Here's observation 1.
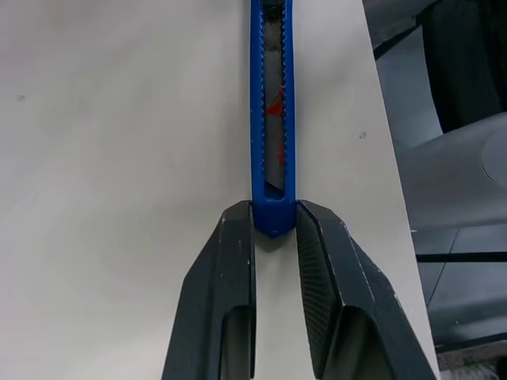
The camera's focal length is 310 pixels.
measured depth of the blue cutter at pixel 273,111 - 11 cm
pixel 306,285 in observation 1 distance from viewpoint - 8 cm
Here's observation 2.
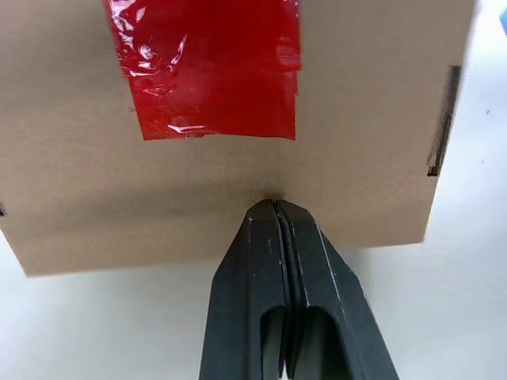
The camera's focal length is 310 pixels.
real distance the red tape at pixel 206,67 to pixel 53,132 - 4 cm
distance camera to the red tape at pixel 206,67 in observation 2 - 7 cm
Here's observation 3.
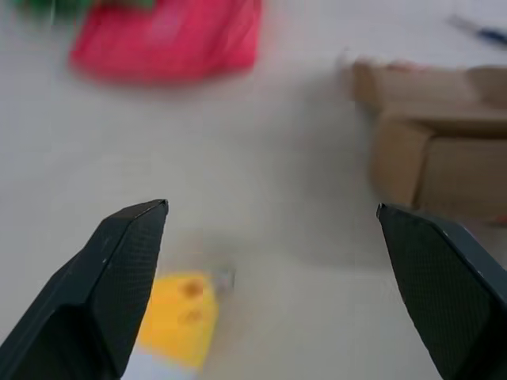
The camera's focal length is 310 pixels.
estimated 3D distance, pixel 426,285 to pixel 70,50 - 48 cm
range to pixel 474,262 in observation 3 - 6 cm
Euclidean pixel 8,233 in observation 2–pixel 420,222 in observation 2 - 13 cm
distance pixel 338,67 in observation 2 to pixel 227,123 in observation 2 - 3 cm
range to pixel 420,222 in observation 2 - 10 cm
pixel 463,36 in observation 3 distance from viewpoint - 39 cm
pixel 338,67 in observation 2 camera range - 7 cm
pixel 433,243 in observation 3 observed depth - 7 cm
